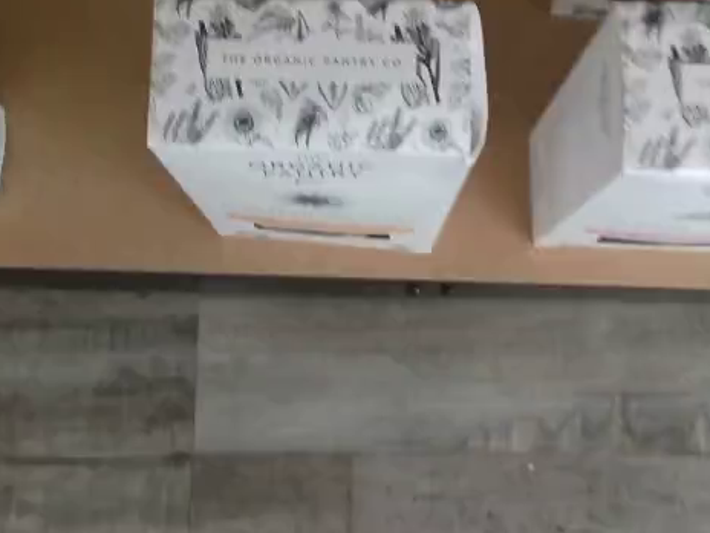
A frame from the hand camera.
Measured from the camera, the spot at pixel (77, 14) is 53.8 centimeters away.
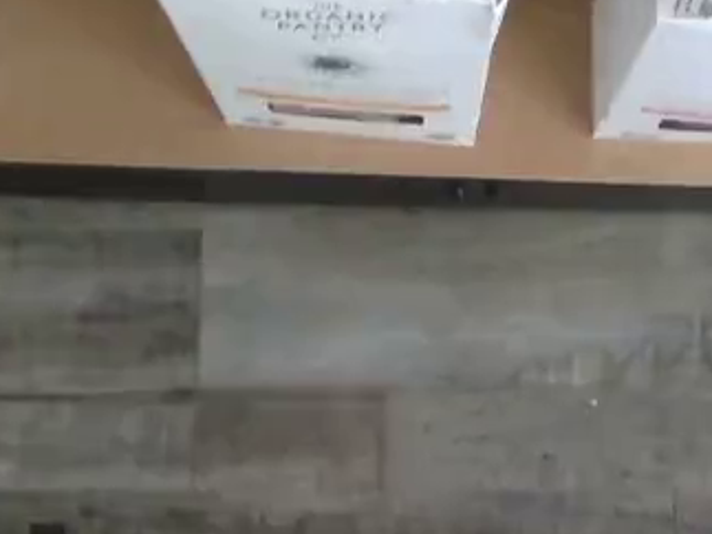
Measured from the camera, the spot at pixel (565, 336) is 69.2 centimeters away.
